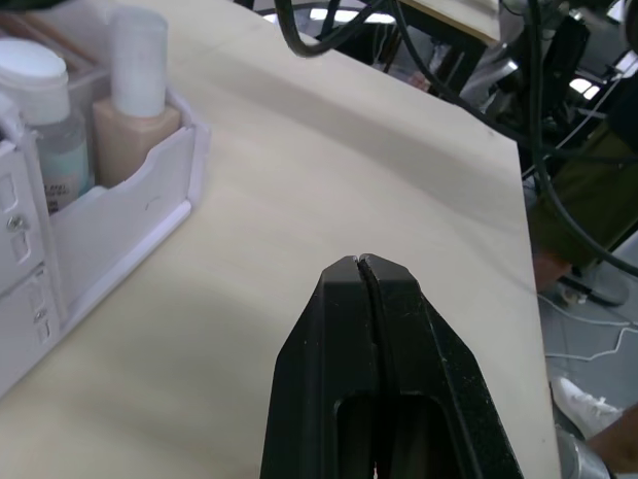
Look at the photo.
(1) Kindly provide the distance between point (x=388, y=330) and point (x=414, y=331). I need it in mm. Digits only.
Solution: 4
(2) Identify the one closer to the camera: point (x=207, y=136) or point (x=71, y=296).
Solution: point (x=71, y=296)
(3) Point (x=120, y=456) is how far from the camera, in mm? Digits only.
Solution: 163
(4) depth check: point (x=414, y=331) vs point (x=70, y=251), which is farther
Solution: point (x=70, y=251)
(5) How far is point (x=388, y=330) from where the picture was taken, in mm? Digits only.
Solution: 66
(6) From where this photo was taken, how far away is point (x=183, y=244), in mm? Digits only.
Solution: 257
